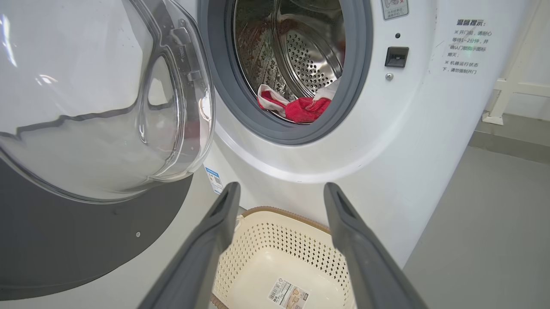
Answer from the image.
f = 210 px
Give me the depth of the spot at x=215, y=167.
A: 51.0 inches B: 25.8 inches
B

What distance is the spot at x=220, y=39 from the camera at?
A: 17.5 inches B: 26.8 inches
A

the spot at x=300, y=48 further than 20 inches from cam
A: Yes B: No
A

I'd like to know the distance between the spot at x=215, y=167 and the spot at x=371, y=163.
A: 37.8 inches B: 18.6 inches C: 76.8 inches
B

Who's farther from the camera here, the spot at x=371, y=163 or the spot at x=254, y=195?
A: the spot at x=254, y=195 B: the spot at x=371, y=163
A

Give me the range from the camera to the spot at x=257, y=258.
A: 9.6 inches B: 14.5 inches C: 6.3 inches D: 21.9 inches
D

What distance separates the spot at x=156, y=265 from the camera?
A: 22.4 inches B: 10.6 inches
A

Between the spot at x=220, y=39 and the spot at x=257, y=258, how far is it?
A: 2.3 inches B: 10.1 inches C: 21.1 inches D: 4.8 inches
C

